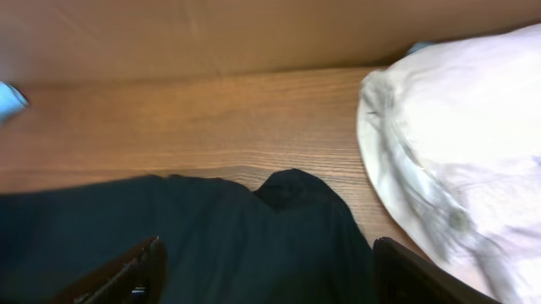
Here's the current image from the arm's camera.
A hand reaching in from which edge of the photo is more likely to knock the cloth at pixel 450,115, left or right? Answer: right
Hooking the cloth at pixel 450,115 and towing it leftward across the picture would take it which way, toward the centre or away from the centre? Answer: toward the centre
